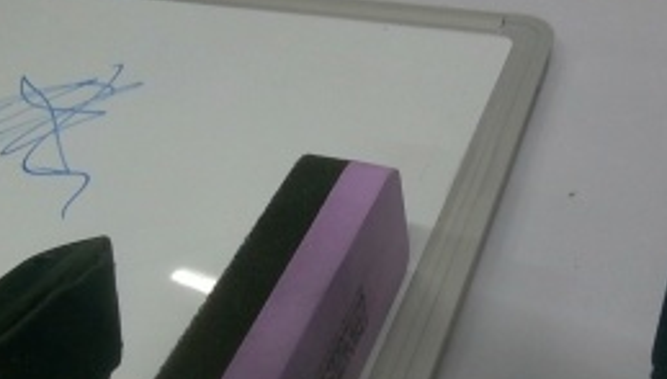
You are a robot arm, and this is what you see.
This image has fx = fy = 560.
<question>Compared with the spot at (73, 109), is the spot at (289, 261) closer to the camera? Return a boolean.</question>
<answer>True</answer>
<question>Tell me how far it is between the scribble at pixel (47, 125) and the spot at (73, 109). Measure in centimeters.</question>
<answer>1.5</answer>
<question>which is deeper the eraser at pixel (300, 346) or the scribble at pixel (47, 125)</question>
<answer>scribble</answer>
